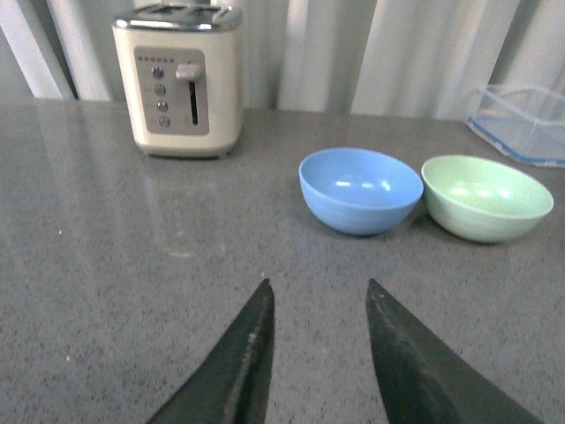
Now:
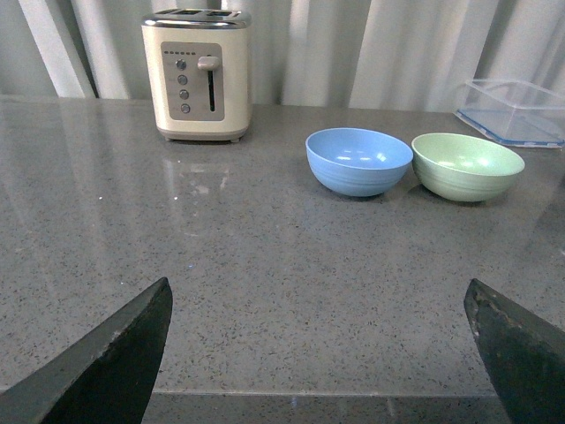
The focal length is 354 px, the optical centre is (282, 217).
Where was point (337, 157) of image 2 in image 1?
[335, 183]
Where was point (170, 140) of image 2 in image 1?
[149, 156]
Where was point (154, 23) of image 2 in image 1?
[127, 25]
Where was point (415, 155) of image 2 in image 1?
[425, 187]
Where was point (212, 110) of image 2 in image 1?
[194, 124]
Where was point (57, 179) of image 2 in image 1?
[14, 206]
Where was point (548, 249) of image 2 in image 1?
out of view
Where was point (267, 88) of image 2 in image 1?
[262, 91]
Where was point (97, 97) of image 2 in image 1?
[76, 98]
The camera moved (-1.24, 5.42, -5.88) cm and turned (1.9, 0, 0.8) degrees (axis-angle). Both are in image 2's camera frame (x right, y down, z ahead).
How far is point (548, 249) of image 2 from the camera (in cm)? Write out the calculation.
In image 1: out of view, so can't triangulate
Estimated depth ≈ 37.3 cm
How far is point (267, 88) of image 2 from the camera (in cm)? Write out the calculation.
In image 1: (262, 91)
Lens distortion: small
Without the rotation = (262, 91) rotated by (-1.9, 0, -0.8) degrees = (261, 104)
Shift in y = 104 − 88 = 16 px
Pixels from centre = 104 − 217 = -113 px
Depth = (focal length × move down − pixels from centre × move ahead) ÷ shift = (354 × 5.42 − (-113) × (-5.88)) ÷ 16 = (1918.68 − 664.44) ÷ 16 = 1254.24 ÷ 16 = 78.4 cm
